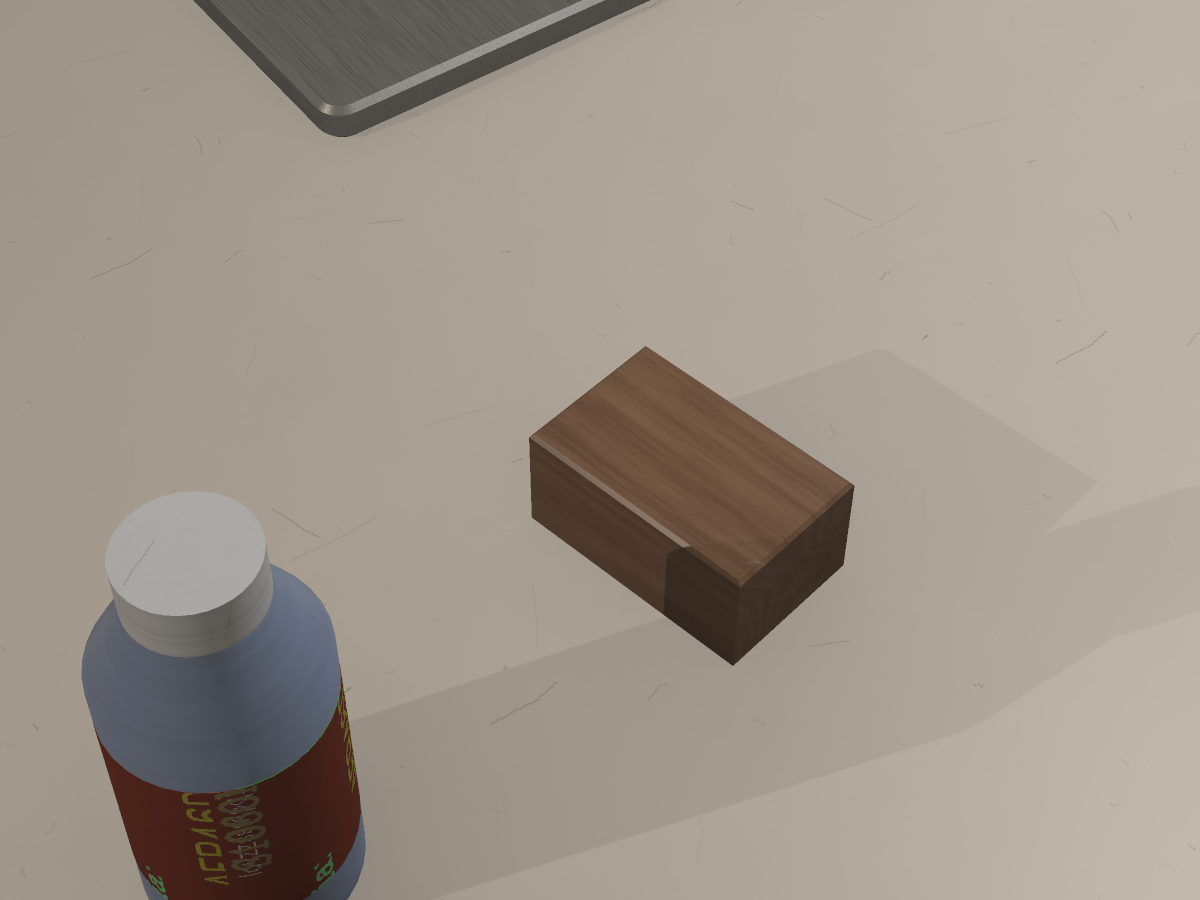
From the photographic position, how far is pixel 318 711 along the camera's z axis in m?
0.431

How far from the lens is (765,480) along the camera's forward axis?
0.522 metres

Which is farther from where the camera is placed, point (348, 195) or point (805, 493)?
point (348, 195)

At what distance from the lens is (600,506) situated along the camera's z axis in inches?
20.75

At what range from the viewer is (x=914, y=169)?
0.645 meters

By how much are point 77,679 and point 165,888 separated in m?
0.078

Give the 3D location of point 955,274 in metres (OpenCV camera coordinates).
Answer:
(0.100, -0.049, 0.616)

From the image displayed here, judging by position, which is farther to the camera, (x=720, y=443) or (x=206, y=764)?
(x=720, y=443)

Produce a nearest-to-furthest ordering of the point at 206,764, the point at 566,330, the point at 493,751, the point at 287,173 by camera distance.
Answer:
the point at 206,764 → the point at 493,751 → the point at 566,330 → the point at 287,173

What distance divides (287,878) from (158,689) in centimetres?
6.5

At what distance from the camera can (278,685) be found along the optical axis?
42.2 cm

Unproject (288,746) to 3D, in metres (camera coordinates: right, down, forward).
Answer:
(-0.061, 0.058, 0.427)

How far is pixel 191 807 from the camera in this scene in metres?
0.432

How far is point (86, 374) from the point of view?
1.935 feet

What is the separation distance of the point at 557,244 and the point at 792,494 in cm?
13.8

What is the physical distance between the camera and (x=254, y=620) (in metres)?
0.414

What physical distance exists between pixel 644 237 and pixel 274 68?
5.08 inches
